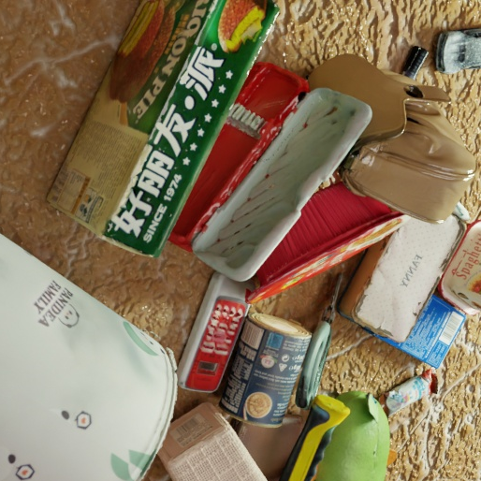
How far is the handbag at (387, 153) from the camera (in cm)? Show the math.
Edge pixels: (312, 89), (471, 153)
Physical span parallel to the image plane ≈ 17.0 cm
Span in pixels = √((471 - 312)² + (153 - 89)²) = 171 px
Focal length ≈ 860 px
Depth = focal length × physical span / span in pixels = 860 × 17.0 / 171 = 85.5 cm
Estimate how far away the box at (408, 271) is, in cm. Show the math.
Edge pixels: (450, 215), (385, 337)
Physical span parallel to the image plane ≈ 16.5 cm
Span in pixels = √((450 - 385)² + (337 - 215)²) = 138 px
Depth = focal length × physical span / span in pixels = 860 × 16.5 / 138 = 102.8 cm
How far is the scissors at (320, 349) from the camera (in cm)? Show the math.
Edge pixels: (339, 274), (302, 408)
Physical span parallel to the image plane ≈ 16.1 cm
Span in pixels = √((339 - 302)² + (408 - 274)²) = 139 px
Depth = focal length × physical span / span in pixels = 860 × 16.1 / 139 = 99.6 cm
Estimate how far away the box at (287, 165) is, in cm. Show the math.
Edge pixels: (330, 89), (232, 279)
Physical span parallel to the image plane ≈ 19.8 cm
Span in pixels = √((330 - 232)² + (279 - 89)²) = 214 px
Depth = focal length × physical span / span in pixels = 860 × 19.8 / 214 = 79.6 cm
